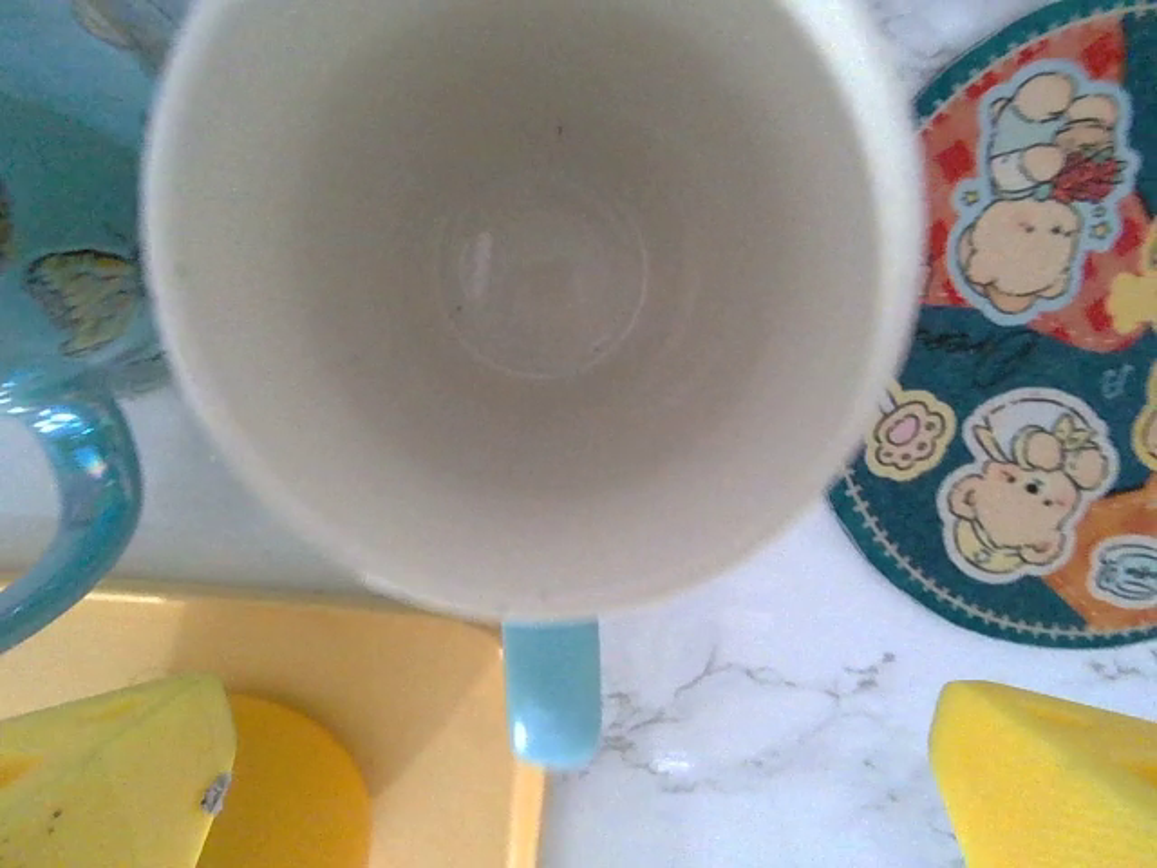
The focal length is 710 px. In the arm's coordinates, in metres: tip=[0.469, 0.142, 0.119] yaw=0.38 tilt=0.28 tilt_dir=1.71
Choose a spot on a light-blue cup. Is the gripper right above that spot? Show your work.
Light-blue cup: pixel (78, 342)
Going straight down, the gripper lands at: (580, 699)
Offset right in the image ≈ -0.089 m
Offset up in the image ≈ 0.047 m
Image right, in the arm's axes = (cos(yaw), sin(yaw)) = (cos(0.38), sin(0.38)) = (0.929, 0.371)
Image up, in the arm's axes = (-sin(yaw), cos(yaw)) = (-0.371, 0.929)
Move = offset right × image right + offset up × image up = -0.089 × (0.929, 0.371) + 0.047 × (-0.371, 0.929) = (-0.100, 0.011) m
Target = tip + move = (0.469, 0.142) + (-0.100, 0.011) = (0.369, 0.153) m
Length of the move = √((-0.100)² + 0.011²) = 0.101 m
Lined up (within 0.02 m)? 0.101 ≥ 0.02, so no
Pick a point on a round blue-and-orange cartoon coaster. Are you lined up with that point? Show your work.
Round blue-and-orange cartoon coaster: pixel (998, 496)
Going straight down, the gripper lands at: (580, 699)
Offset right in the image ≈ 0.125 m
Offset up in the image ≈ 0.002 m
Image right, in the arm's axes = (cos(yaw), sin(yaw)) = (cos(0.38), sin(0.38)) = (0.929, 0.371)
Image up, in the arm's axes = (-sin(yaw), cos(yaw)) = (-0.371, 0.929)
Move = offset right × image right + offset up × image up = 0.125 × (0.929, 0.371) + 0.002 × (-0.371, 0.929) = (0.115, 0.048) m
Target = tip + move = (0.469, 0.142) + (0.115, 0.048) = (0.584, 0.190) m
Length of the move = √(0.115² + 0.048²) = 0.125 m
Lined up (within 0.02 m)? 0.125 ≥ 0.02, so no
